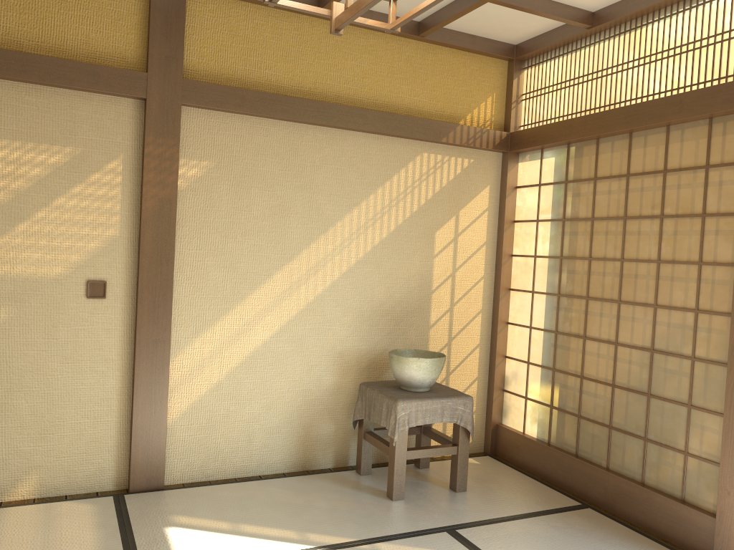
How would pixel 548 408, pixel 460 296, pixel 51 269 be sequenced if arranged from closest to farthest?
pixel 51 269 → pixel 548 408 → pixel 460 296

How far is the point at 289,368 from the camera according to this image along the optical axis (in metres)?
4.05

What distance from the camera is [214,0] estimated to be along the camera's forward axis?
12.2 ft

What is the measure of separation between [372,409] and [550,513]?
1.18 m

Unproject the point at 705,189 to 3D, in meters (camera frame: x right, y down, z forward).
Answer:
(1.75, -0.44, 3.28)

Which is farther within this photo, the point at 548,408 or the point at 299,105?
the point at 548,408

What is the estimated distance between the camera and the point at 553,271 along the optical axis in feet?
14.0

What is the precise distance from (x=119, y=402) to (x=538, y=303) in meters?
2.77

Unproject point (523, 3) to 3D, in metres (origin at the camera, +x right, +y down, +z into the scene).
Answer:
(0.91, -1.57, 3.69)

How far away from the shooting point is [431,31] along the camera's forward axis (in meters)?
4.15

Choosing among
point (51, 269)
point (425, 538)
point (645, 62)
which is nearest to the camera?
point (425, 538)

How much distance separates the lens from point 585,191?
159 inches

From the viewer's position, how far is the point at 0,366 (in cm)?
336

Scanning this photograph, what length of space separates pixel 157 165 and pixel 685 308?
2.98 m

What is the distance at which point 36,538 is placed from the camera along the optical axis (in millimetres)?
2992

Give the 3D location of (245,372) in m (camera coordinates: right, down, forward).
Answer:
(-0.75, 0.60, 3.93)

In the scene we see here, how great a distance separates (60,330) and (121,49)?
1.59m

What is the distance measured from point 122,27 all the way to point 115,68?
26 centimetres

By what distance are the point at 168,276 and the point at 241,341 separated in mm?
613

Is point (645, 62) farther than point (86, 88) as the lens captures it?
Yes

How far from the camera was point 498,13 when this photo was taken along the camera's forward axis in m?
4.03

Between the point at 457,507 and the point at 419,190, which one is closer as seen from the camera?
the point at 457,507

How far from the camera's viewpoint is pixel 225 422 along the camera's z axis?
3.89 metres
